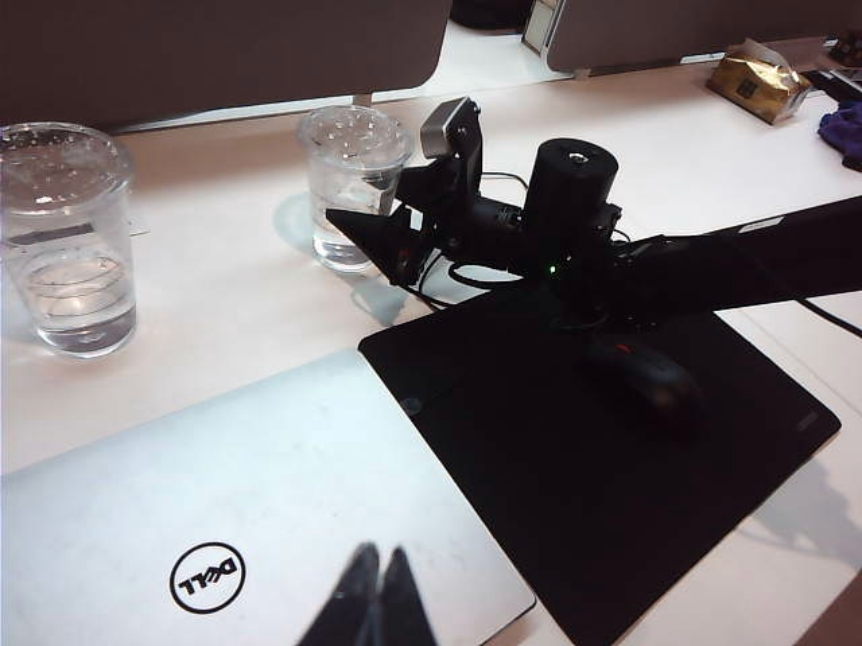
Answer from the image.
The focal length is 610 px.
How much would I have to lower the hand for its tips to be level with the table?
30 cm.
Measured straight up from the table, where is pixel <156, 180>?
0 cm.
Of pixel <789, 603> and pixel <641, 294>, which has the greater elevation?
Pixel <641, 294>.
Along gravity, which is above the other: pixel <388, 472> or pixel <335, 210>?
Pixel <335, 210>.
